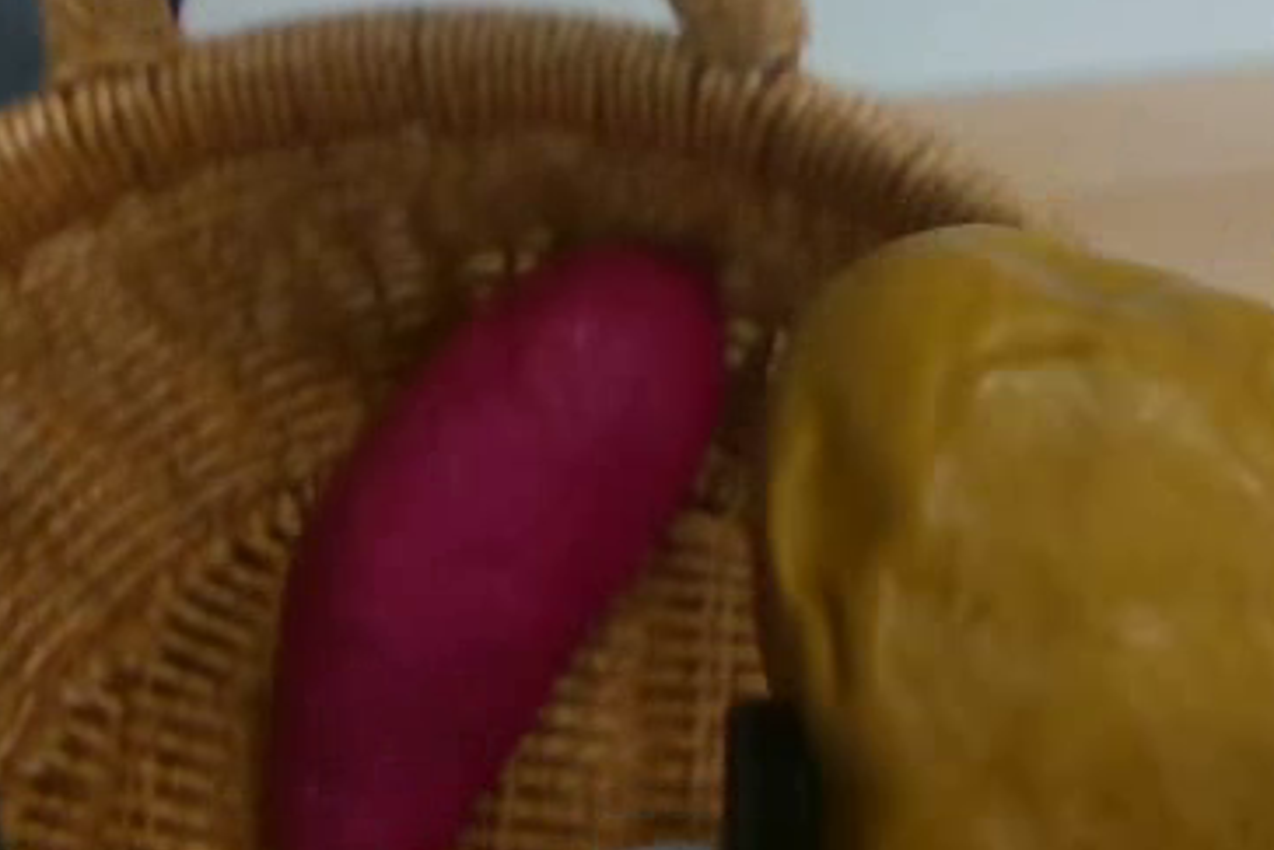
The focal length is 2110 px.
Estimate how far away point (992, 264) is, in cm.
17.1
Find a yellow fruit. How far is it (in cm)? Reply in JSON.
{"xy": [1065, 599], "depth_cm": 15.5}
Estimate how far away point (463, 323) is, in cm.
31.2
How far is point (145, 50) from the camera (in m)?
0.297
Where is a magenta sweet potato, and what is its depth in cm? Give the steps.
Location: (519, 480)
Opposite edges: (274, 835), (667, 261)
Size in pixels = sqrt((667 - 274)^2 + (835 - 261)^2) = 696 px
Real size: about 10.2 cm
Distance = focal length * real size / size in pixels = 2110 * 10.2 / 696 = 30.9 cm
